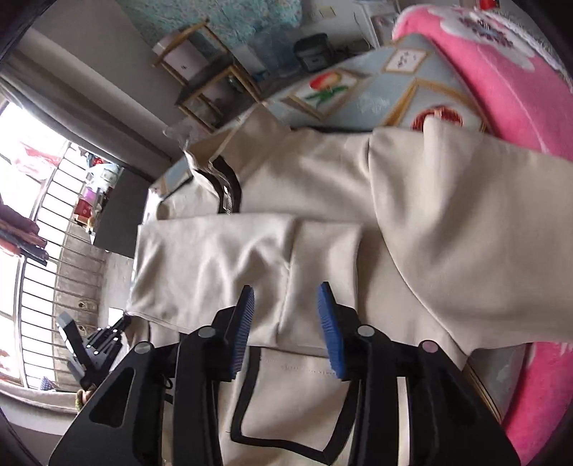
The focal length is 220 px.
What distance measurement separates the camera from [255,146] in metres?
0.27

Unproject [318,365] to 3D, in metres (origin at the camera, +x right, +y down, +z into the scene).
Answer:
(0.028, 0.106, 0.160)

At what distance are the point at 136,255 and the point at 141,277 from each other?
0.09 metres

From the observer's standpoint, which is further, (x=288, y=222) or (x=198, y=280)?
(x=198, y=280)

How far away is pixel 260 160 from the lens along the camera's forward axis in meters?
0.28

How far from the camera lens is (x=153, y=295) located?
1.042ft

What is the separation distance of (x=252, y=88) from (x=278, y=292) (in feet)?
3.98

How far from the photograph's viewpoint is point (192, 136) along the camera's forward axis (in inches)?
49.44

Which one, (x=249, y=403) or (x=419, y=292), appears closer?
(x=419, y=292)

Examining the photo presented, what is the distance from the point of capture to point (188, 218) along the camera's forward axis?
1.097ft

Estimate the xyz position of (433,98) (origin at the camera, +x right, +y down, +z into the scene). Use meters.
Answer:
(0.171, -0.160, 0.173)

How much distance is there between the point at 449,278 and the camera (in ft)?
0.44

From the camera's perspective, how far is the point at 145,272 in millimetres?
336

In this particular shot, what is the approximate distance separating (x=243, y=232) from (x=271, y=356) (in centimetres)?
13.9

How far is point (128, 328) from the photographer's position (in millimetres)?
326

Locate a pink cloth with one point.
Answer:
[501,90]

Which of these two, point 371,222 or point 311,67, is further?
point 311,67

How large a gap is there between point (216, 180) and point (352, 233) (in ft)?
0.69
